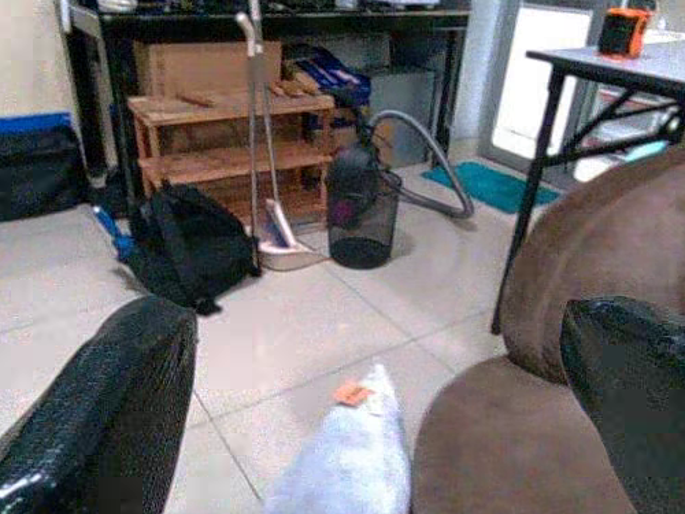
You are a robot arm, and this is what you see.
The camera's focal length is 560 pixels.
Question: Tell me how far into the scene pixel (165, 417) sits, measured from the camera.
Answer: About 3.2 in from the camera.

Question: Is pixel (293, 411) nearer to the point the photo was taken from than pixel (304, 462)?
Answer: no

Question: How far into the scene is pixel (95, 339), counting from the camera?
Answer: The depth is 2.9 in.

Question: Do you think pixel (566, 213) or pixel (676, 326) is closer to the camera?
Answer: Pixel (676, 326) is the nearer one.

Question: distance from pixel (676, 326) to pixel (304, 462)?
Answer: approx 24.6 in

Question: Say the depth of pixel (56, 395).
Answer: I'd estimate 2.5 in.

Question: Kindly provide the distance between pixel (566, 213) and pixel (56, 395).
Answer: Estimated: 28.0 in.

